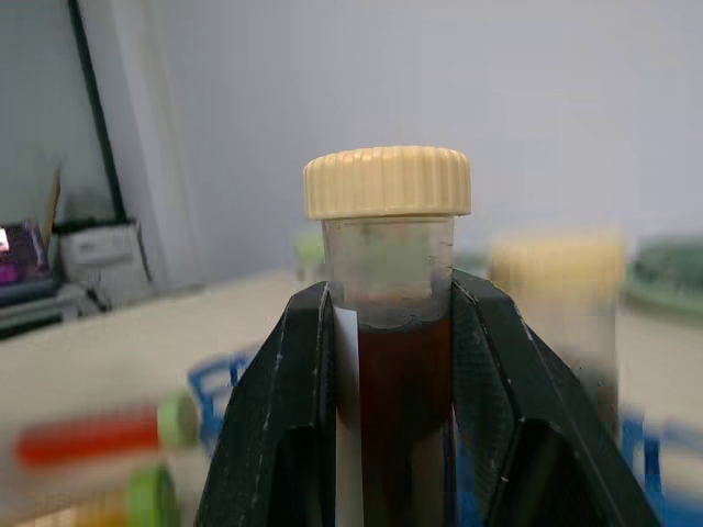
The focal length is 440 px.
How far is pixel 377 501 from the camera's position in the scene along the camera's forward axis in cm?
8.3

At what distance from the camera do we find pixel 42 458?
0.865 ft

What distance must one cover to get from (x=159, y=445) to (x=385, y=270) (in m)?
0.25

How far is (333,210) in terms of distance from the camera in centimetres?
7.7

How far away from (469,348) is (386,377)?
0.051 feet

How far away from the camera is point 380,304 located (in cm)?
7.6

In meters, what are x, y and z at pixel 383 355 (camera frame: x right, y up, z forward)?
(0.007, -0.017, 0.077)

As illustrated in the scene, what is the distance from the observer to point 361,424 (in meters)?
0.08

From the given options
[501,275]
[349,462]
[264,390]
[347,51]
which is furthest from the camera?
[347,51]

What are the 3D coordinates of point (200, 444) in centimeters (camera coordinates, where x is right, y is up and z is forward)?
(-9.0, -11.3, 26.7)

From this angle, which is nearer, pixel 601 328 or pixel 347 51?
pixel 601 328

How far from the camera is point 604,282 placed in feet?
0.36

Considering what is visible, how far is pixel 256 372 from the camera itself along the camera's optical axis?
0.220ft

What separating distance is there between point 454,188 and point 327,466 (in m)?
0.05

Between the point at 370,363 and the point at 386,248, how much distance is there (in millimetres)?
21

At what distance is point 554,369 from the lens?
0.06 metres

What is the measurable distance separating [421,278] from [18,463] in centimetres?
32.3

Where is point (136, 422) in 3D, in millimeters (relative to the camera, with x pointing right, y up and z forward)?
(-128, -98, 265)

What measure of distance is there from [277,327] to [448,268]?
33 mm

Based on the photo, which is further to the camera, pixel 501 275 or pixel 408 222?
pixel 501 275

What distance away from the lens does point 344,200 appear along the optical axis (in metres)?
0.07

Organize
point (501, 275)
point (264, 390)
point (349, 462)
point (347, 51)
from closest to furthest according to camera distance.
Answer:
1. point (264, 390)
2. point (349, 462)
3. point (501, 275)
4. point (347, 51)
